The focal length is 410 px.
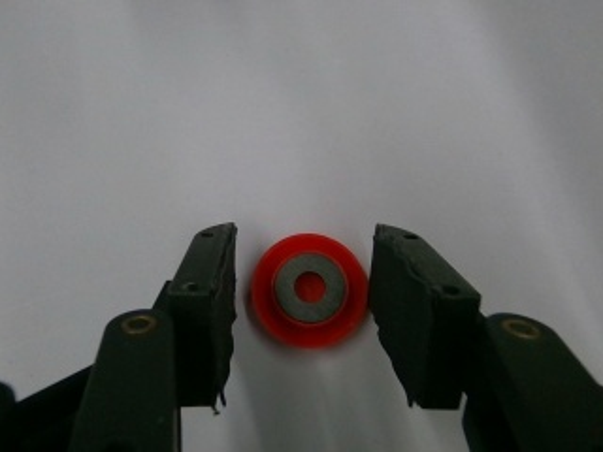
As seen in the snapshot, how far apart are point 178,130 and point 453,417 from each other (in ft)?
0.361

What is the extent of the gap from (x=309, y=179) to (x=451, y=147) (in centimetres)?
4.5

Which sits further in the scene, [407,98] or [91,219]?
[407,98]

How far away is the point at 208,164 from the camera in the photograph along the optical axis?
0.122 m

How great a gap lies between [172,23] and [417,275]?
0.121 metres

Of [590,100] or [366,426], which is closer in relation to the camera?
[366,426]

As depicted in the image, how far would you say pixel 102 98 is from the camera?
12.7cm

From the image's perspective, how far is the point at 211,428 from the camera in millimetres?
99

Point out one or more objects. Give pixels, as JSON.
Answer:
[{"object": "red ring", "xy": [309, 289]}]

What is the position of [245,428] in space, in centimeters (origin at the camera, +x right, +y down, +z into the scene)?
(-1.4, 5.0, 10.0)

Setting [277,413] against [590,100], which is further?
[590,100]

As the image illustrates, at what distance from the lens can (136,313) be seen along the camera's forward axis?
6.4 cm

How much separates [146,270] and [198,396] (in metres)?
0.052

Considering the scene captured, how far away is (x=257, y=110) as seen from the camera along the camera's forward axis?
129mm

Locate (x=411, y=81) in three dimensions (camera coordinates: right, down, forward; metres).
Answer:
(0.035, -0.047, 0.136)

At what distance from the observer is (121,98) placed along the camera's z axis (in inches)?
5.03

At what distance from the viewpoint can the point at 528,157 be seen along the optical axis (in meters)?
0.130

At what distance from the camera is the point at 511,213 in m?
0.123
